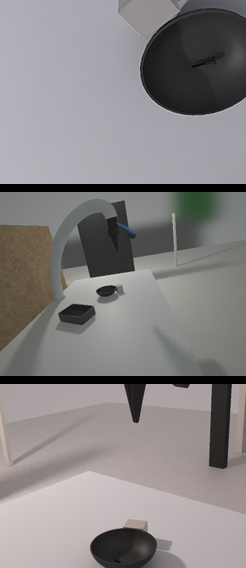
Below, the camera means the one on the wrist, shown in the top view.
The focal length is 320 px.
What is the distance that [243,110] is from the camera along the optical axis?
455mm

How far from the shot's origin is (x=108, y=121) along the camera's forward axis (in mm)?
469

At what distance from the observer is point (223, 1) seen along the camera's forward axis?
1.170 feet

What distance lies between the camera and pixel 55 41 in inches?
15.31

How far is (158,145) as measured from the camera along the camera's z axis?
49.9 cm

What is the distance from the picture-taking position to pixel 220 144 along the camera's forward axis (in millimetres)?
497

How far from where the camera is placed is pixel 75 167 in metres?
0.532

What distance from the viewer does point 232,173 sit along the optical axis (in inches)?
21.26

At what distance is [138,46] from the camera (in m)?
0.393
